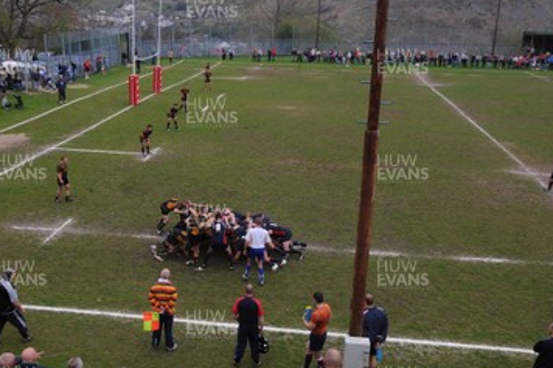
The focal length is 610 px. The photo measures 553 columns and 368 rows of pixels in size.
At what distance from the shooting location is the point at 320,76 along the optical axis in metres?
52.9

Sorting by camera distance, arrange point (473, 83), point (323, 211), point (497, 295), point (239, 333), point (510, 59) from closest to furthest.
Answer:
point (239, 333) < point (497, 295) < point (323, 211) < point (473, 83) < point (510, 59)

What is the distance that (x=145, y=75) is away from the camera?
160 ft

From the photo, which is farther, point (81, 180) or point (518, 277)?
point (81, 180)

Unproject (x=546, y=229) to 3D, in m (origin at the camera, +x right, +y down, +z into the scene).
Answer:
(7.64, 1.28, 18.13)

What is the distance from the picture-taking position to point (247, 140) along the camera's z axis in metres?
27.9

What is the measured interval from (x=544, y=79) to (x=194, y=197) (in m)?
44.4

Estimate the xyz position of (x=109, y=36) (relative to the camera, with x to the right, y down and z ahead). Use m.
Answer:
(-15.44, -13.64, 55.20)

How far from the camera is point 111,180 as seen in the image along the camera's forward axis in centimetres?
2098

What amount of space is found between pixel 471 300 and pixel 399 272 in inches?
71.3

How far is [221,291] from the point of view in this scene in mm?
13402

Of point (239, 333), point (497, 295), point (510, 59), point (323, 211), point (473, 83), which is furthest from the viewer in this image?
point (510, 59)

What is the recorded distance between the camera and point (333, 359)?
783cm

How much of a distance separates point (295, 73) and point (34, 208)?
39333 mm

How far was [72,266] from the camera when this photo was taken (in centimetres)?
1420

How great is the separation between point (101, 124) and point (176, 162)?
8.28 metres

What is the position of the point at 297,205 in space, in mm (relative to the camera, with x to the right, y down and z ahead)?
(633, 679, 19147)

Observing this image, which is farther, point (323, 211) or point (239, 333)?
point (323, 211)

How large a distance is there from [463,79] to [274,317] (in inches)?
1790

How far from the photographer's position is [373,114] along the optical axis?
9114 millimetres

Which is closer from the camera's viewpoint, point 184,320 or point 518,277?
point 184,320

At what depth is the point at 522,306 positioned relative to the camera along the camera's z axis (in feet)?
43.9

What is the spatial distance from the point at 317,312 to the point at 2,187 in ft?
45.6
